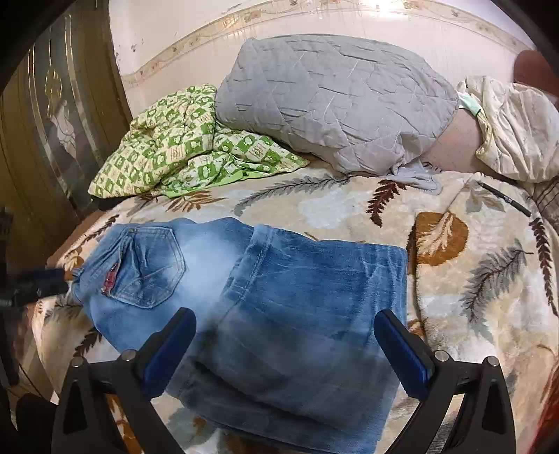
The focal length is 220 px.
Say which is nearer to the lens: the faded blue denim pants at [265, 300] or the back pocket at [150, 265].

the faded blue denim pants

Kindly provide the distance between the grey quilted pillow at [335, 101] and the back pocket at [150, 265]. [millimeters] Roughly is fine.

about 403 mm

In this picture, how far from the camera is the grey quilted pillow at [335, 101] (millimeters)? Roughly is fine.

about 325 mm

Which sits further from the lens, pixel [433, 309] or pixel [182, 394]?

pixel [433, 309]

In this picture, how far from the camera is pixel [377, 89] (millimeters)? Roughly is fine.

about 298 mm

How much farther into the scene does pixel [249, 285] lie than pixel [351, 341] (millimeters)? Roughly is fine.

about 51 mm

